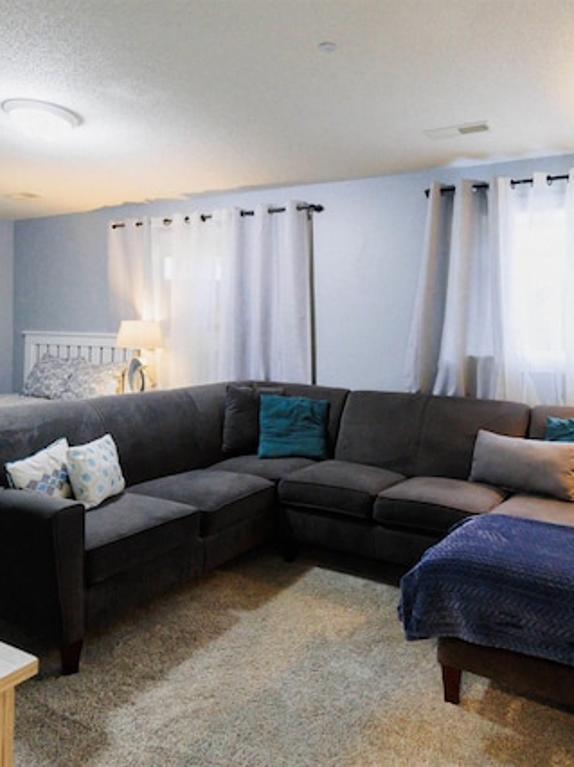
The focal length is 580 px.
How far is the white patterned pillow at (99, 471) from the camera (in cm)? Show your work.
Endpoints: (83, 443), (103, 503)
True span ≈ 28.8 cm
Span in the image = √((103 - 83)² + (503 - 443)²) = 63 px
Distance = focal length × true span / span in the image = 580 × 28.8 / 63 = 265.1 cm
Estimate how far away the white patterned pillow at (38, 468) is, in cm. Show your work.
Endpoints: (4, 466), (68, 466)
True span ≈ 27.3 cm
Span in the image = 68 - 4 = 64 px
Distance = focal length × true span / span in the image = 580 × 27.3 / 64 = 247.4 cm
